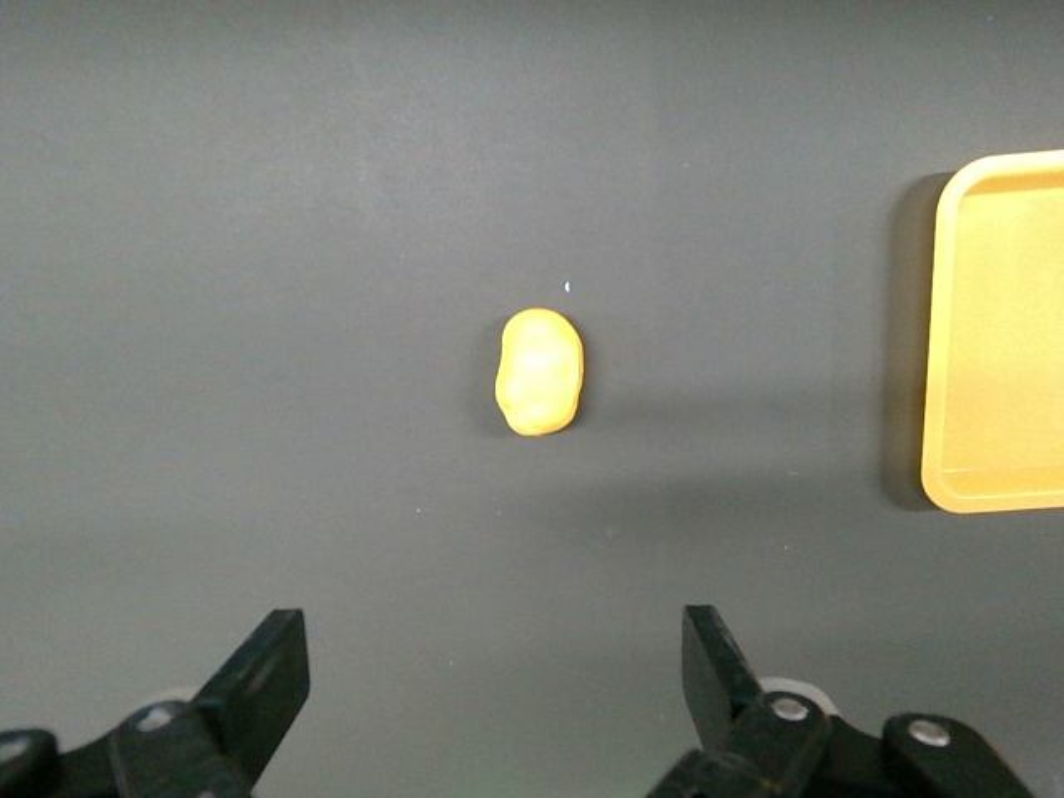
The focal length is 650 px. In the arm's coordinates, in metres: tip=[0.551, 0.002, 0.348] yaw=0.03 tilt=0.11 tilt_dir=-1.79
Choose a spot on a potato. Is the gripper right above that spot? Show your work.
Potato: at (542, 371)
Where the gripper would land: (534, 412)
Error right in the image ~ 0.007 m
Error up in the image ~ 0.030 m
Image right, in the arm's axes = (cos(yaw), sin(yaw)) = (cos(0.03), sin(0.03)) = (1.000, 0.030)
Image up, in the arm's axes = (-sin(yaw), cos(yaw)) = (-0.030, 1.000)
Move = error right * image right + error up * image up = 0.007 * (1.000, 0.030) + 0.030 * (-0.030, 1.000) = (0.006, 0.030) m
Target = tip + move = (0.551, 0.002) + (0.006, 0.030) = (0.557, 0.032) m
Distance to move = sqrt(0.006**2 + 0.030**2) = 0.031 m
Lined up (within 0.02 m)? 0.031 >= 0.02, so no
